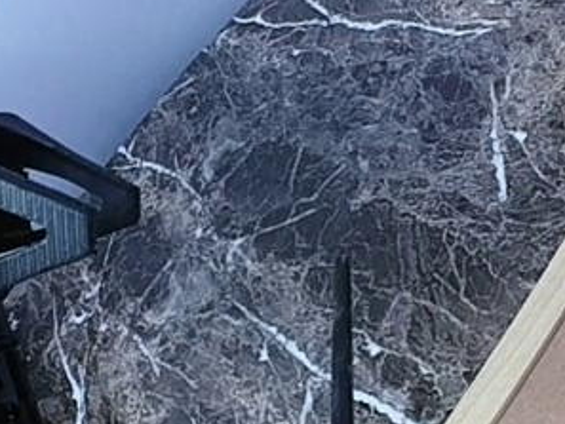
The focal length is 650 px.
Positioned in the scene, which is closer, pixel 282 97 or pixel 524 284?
pixel 524 284

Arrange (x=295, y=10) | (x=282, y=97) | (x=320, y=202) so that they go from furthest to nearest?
1. (x=295, y=10)
2. (x=282, y=97)
3. (x=320, y=202)

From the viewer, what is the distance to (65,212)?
0.197 m

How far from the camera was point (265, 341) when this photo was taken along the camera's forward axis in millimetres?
370

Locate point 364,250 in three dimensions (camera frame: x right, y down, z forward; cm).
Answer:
(4.6, 2.1, 36.1)

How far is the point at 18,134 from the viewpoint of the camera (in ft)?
0.789

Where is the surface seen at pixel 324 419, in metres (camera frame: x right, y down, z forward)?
(0.021, 0.105, 0.320)

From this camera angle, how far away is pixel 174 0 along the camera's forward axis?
0.609 meters

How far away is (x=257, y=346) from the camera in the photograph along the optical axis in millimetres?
372

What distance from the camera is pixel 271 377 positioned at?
13.92 inches

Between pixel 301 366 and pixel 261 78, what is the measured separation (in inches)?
10.00

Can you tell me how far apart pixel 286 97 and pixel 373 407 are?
254mm

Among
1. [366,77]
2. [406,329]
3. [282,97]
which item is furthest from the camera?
[282,97]

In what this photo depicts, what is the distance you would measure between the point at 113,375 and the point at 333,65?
27.1 cm

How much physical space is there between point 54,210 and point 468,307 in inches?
7.84

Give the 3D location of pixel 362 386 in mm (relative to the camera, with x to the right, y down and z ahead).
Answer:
(40, 87, 316)

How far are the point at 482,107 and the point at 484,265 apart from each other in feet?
0.338

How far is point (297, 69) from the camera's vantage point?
48.8cm

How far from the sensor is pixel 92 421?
1.401ft

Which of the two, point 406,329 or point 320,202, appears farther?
point 320,202

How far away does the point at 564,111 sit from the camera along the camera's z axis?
1.069 ft

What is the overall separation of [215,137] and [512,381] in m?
0.324

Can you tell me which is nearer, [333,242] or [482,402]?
[482,402]
